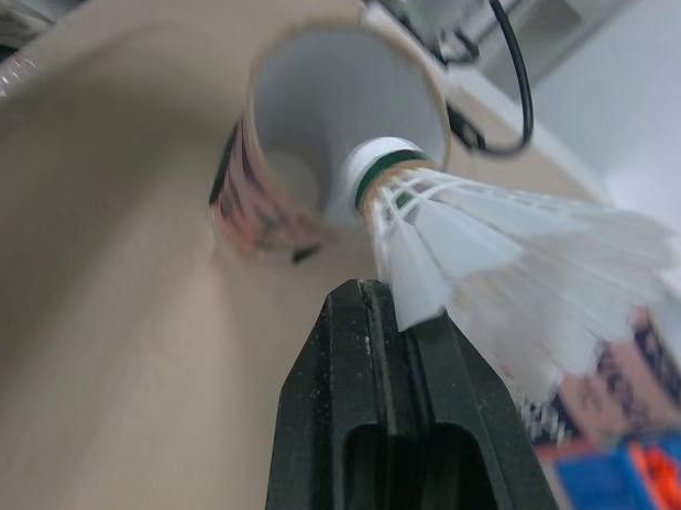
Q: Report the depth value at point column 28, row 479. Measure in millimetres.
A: Roughly 147mm.
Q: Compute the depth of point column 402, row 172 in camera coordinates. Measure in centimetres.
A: It's 10.6cm away.
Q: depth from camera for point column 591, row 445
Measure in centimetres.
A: Roughly 21.4cm.
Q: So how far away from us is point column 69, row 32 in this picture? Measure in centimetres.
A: 24.8cm, roughly.
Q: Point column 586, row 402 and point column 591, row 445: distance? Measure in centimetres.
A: Looks like 2.1cm.
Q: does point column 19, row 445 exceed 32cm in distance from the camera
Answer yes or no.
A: no
